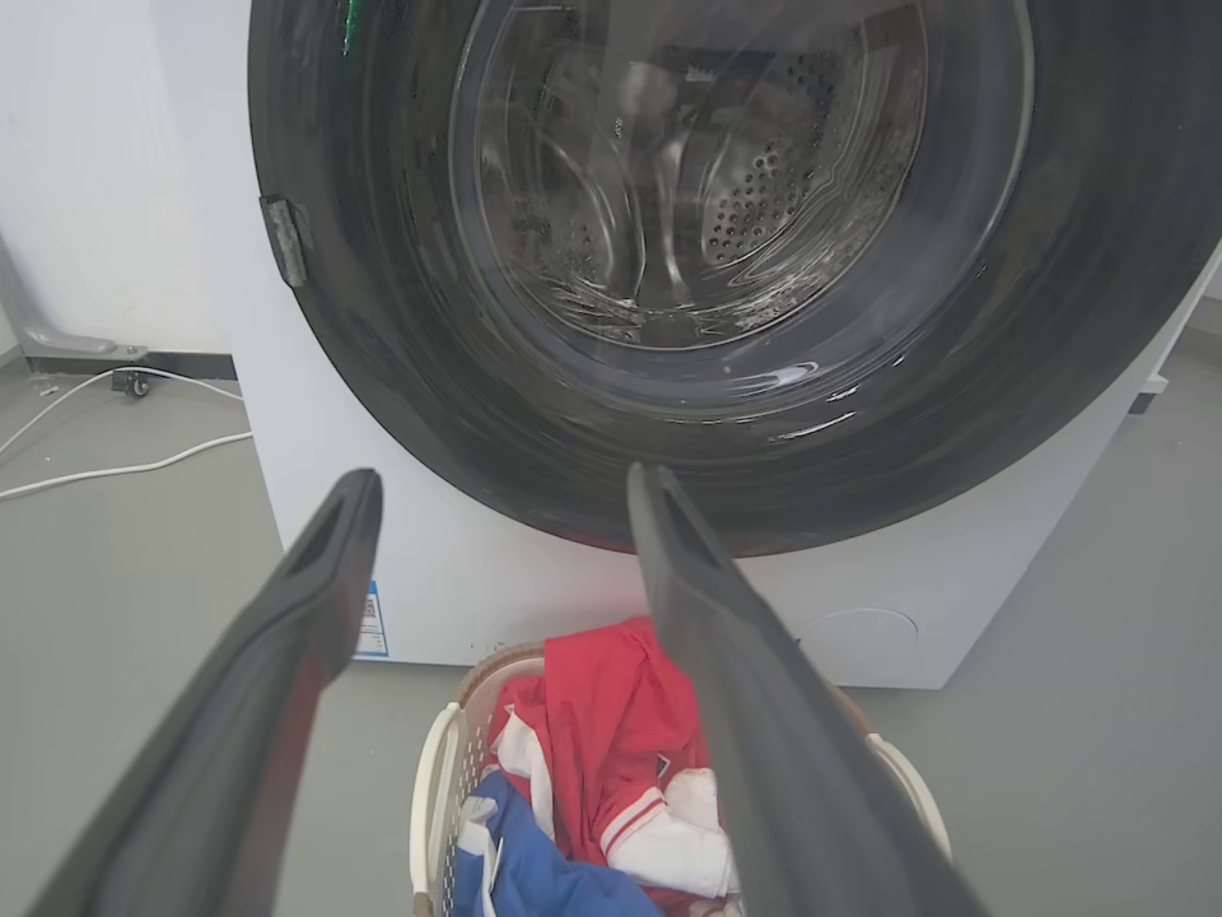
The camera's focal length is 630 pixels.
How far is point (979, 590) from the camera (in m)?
0.512
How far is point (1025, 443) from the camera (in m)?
0.368
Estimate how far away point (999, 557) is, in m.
0.488
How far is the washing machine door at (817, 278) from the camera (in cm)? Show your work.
True span ≈ 48.7 cm
Edges: (284, 278), (1197, 278)
Span in pixels = 1197 - 284 = 913 px
Depth = focal length × true span / span in pixels = 630 × 48.7 / 913 = 33.6 cm
